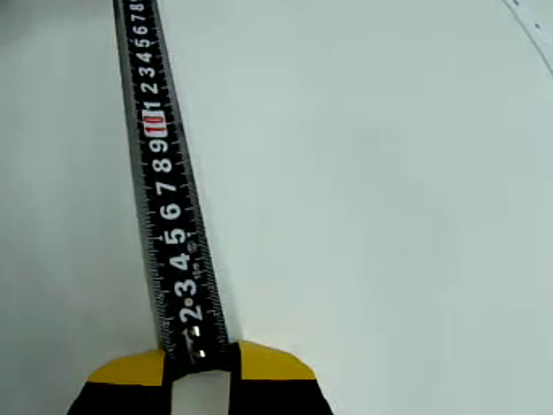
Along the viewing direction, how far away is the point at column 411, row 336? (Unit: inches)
5.8

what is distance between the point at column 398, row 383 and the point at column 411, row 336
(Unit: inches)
0.9

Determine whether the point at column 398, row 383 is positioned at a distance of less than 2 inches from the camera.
No

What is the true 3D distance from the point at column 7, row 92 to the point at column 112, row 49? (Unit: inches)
2.5

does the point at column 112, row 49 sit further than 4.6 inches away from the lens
Yes

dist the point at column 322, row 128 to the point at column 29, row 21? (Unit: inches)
7.3

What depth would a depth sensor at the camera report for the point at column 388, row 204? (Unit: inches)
6.3

